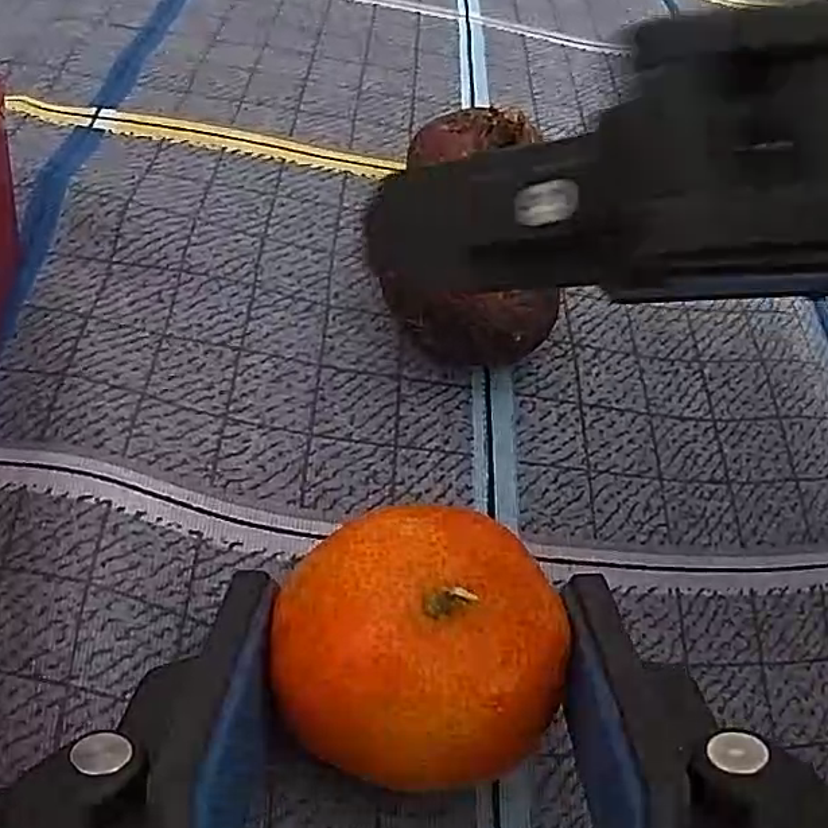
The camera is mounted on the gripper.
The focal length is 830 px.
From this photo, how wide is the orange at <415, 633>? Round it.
Around 4 cm, I'd say.
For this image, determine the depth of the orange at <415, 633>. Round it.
Estimated at 10 cm.
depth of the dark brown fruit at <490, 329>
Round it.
The depth is 16 cm.
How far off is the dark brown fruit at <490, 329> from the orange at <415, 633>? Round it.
Roughly 8 cm.
